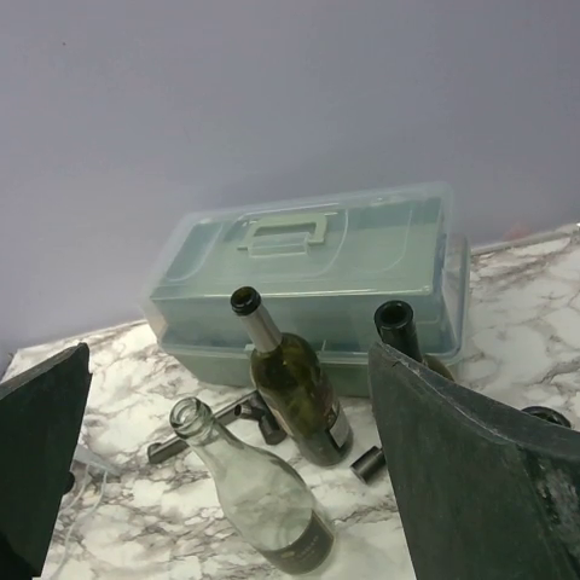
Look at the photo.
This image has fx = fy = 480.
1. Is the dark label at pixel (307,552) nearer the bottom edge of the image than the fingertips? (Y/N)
Y.
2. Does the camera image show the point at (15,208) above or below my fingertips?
Above.
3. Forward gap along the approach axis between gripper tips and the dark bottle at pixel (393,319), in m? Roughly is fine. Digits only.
0.14
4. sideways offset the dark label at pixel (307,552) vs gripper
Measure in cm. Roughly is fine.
right: 7
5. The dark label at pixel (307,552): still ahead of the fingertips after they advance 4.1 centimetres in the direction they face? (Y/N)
N.
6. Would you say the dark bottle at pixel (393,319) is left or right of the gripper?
right
